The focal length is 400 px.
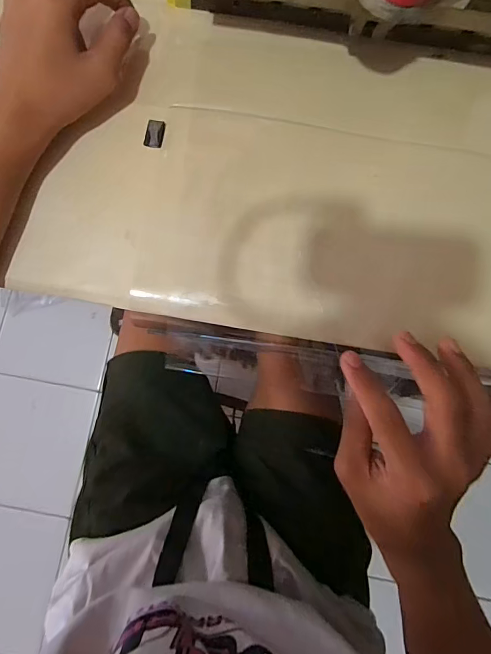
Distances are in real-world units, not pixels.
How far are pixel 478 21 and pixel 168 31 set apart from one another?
0.751 ft

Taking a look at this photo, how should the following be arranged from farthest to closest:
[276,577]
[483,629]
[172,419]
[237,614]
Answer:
[172,419] > [276,577] > [237,614] > [483,629]

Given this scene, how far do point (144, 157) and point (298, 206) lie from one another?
12.4 cm

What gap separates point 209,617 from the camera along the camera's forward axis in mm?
338

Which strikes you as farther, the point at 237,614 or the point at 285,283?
the point at 237,614

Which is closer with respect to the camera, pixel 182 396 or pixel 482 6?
pixel 482 6

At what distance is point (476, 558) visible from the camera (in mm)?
481

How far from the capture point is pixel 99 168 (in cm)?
27.8

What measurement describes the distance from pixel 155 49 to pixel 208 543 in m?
0.483

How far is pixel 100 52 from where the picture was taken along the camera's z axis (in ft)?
0.795

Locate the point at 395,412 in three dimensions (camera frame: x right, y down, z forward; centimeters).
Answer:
(8.9, 4.8, 26.4)

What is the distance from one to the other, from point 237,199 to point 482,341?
201 millimetres

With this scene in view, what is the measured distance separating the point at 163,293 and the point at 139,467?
320 mm

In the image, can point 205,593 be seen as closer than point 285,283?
No

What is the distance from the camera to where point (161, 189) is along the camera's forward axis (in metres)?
0.283

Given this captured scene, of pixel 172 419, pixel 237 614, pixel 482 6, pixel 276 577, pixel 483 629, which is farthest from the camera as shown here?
pixel 172 419

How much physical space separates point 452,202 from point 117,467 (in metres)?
0.466

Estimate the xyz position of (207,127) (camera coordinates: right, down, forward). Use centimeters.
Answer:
(-3.1, -16.0, 29.3)

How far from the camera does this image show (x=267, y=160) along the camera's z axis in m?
0.302

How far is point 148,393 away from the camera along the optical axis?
1.757ft

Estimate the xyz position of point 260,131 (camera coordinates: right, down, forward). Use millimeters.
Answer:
(12, -161, 304)

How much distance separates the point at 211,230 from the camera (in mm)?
285

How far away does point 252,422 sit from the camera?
1.839 feet
